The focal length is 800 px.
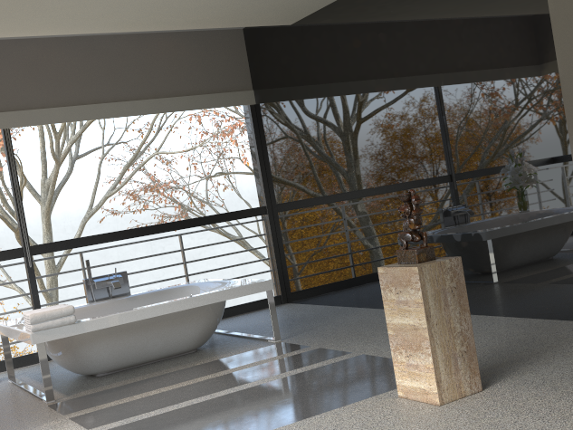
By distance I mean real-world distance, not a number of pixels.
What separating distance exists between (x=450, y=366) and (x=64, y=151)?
1787 cm

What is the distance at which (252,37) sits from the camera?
27.9ft

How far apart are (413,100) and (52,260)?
601 inches

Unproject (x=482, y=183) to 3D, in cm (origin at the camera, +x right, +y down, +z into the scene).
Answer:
(145, -23, 595)

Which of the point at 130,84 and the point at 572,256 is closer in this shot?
the point at 572,256

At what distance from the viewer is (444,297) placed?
4.01m

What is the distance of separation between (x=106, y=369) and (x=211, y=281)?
1.38 metres

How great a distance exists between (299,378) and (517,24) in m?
2.77

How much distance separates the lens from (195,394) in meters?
5.07

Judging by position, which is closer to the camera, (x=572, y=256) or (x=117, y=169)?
(x=572, y=256)

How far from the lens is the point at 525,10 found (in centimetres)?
538

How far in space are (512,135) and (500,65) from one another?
0.49m

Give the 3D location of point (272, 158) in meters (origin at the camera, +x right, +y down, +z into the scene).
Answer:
(-0.14, -0.59, 8.51)

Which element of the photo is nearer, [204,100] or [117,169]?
[204,100]

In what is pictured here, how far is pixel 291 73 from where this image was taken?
26.1ft

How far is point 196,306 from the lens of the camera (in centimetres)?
612

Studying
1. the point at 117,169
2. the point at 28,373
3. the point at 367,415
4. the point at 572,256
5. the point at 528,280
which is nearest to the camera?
the point at 367,415

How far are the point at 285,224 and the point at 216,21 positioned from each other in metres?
2.34

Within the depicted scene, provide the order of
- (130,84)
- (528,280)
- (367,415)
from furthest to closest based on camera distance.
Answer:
(130,84)
(528,280)
(367,415)

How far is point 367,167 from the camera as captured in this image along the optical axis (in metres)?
7.13

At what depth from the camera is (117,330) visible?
6.02 m

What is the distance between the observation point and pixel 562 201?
211 inches

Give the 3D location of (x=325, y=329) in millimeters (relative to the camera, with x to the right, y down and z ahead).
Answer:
(322, 953, 6654)
